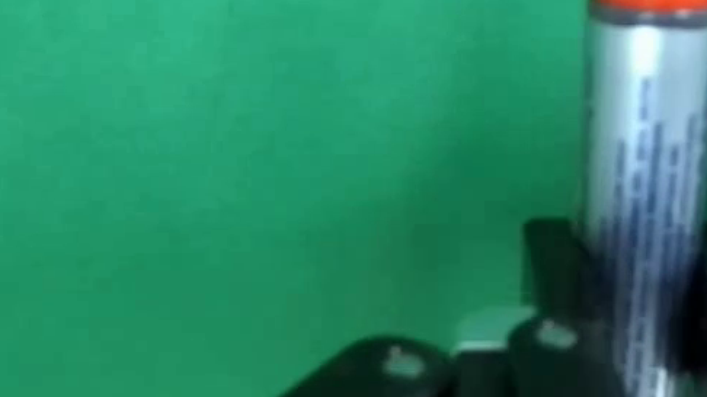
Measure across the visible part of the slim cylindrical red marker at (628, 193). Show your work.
True size ~ 1.7 cm
Endpoints: (583, 191), (704, 197)
Apparent size = sqrt((704 - 583)**2 + (197 - 191)**2) = 121 px
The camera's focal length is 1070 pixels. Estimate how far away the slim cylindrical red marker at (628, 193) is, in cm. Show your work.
Distance from the camera = focal length * true size / apparent size = 1070 * 1.7 / 121 = 15.0 cm
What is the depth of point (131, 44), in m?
0.189
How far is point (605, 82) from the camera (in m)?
0.148
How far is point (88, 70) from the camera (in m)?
0.190
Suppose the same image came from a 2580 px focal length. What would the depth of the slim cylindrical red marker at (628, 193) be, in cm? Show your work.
Distance from the camera = focal length * true size / apparent size = 2580 * 1.7 / 121 = 36.2 cm
